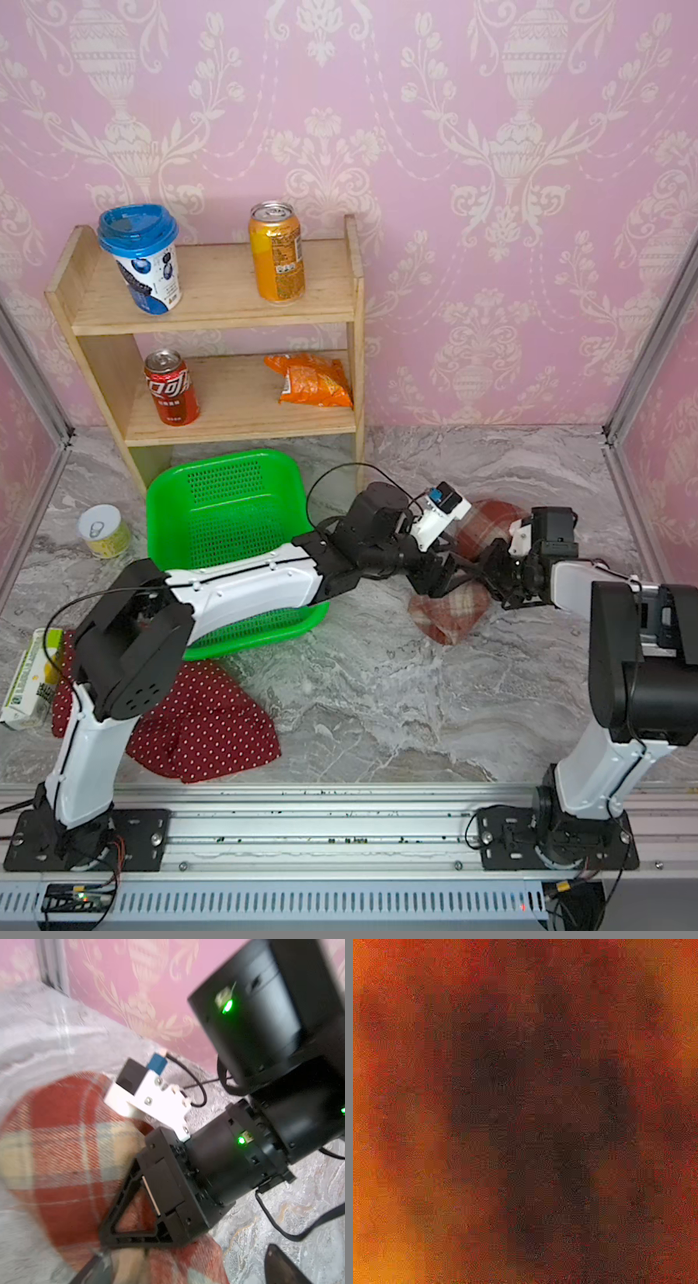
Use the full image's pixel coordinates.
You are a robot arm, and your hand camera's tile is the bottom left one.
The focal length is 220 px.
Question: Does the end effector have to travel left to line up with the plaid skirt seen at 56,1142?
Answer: Yes.

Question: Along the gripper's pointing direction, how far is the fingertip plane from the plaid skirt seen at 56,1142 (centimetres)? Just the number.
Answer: 8.6

